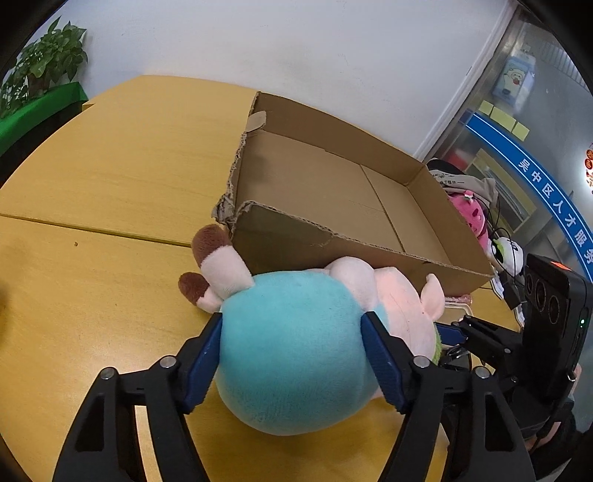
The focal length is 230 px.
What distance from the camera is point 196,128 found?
13.52 inches

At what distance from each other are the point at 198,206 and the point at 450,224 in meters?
0.449

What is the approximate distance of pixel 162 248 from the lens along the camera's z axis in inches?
7.35

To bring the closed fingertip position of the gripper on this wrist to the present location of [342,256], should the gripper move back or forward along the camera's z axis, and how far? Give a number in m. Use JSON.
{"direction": "forward", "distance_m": 0.026}

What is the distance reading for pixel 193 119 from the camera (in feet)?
1.195

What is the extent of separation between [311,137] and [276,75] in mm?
515

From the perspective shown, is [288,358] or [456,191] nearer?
[288,358]

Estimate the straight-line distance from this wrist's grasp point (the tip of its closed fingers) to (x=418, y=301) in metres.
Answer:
0.086

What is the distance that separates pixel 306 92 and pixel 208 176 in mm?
731

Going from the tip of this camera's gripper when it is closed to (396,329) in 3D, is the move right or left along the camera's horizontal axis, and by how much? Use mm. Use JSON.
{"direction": "right", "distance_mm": 61}

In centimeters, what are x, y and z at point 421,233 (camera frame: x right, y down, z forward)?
(25.2, -4.5, 39.5)

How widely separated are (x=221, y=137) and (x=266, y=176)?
13.5cm

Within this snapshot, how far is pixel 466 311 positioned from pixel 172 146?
1.845ft

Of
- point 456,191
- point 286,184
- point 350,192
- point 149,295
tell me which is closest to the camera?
point 149,295

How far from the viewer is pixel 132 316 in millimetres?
141

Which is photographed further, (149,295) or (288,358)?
(149,295)

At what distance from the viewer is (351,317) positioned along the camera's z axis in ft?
0.360

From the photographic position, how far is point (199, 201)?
0.236m

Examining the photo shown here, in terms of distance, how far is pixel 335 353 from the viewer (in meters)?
0.098

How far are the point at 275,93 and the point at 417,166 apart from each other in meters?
0.610

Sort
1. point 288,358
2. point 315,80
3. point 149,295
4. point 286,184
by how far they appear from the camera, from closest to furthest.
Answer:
point 288,358
point 149,295
point 286,184
point 315,80

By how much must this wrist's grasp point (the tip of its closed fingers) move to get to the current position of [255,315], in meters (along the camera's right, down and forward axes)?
(-0.017, -0.007, -0.026)

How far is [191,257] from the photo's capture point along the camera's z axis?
0.637ft

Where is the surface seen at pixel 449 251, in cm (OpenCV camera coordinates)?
(31.0, -0.8, 37.8)

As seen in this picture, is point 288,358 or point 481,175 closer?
point 288,358

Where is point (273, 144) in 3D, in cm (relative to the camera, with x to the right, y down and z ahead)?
(-3.5, -20.1, 37.5)

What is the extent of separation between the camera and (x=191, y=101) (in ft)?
1.411
